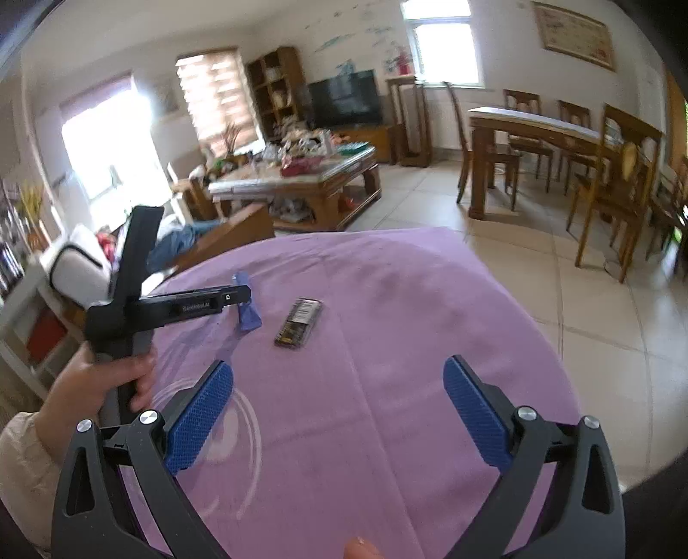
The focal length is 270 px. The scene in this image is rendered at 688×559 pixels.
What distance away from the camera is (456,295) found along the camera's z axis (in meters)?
0.237

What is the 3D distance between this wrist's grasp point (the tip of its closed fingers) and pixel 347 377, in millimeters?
82

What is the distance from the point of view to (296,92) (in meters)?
3.025

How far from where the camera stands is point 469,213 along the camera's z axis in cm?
170.7

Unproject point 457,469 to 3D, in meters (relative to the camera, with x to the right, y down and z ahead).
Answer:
(0.077, 0.117, 0.130)

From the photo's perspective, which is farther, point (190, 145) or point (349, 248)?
point (190, 145)

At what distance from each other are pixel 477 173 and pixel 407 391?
5.886 ft

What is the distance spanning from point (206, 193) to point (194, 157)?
3.212 feet

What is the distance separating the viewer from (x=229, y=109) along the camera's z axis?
3.053 meters

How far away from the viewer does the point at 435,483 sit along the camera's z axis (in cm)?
12.8

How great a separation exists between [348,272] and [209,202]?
2.813 m

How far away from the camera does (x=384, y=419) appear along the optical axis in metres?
0.171

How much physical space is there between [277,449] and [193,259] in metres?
0.815

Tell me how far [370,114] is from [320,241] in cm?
316.2

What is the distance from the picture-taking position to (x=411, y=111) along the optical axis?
2462 millimetres

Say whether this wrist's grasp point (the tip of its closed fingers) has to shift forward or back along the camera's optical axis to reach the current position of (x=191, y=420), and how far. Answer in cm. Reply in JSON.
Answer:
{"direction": "back", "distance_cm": 5.5}

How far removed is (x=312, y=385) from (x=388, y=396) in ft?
0.202

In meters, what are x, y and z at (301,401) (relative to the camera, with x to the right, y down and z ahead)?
(-0.029, 0.089, 0.194)

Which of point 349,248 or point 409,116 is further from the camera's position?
point 409,116

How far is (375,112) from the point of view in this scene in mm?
2678

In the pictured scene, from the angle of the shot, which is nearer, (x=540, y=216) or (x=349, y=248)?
(x=349, y=248)

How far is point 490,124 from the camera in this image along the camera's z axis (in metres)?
1.196

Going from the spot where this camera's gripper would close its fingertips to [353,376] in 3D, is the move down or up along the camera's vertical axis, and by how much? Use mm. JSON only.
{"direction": "down", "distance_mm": 33}

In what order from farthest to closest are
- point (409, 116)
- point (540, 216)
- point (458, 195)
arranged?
1. point (409, 116)
2. point (458, 195)
3. point (540, 216)

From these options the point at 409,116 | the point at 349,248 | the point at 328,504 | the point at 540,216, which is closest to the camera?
the point at 328,504

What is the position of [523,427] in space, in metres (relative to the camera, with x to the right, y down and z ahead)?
(0.056, 0.042, 0.058)

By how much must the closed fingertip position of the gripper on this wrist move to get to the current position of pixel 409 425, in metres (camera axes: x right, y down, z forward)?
(0.048, 0.059, 0.034)
